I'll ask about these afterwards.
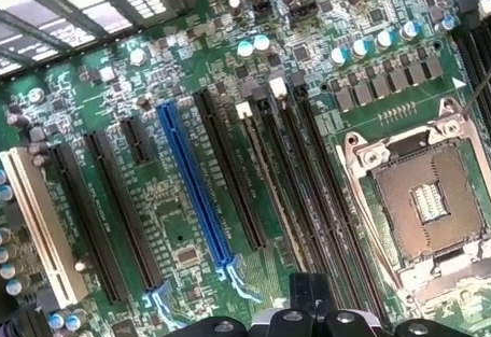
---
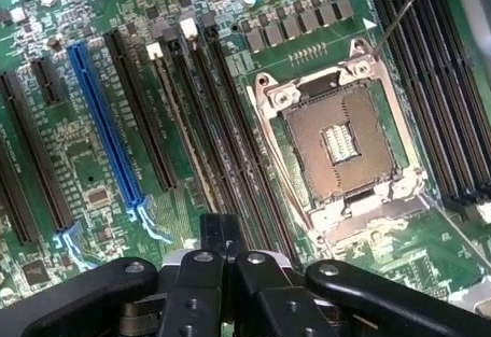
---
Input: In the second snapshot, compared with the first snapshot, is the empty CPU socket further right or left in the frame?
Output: left
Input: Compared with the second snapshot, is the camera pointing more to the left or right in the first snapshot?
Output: left
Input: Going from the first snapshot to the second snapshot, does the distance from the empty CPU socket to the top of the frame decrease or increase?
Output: decrease
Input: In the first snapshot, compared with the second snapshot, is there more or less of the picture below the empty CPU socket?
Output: less
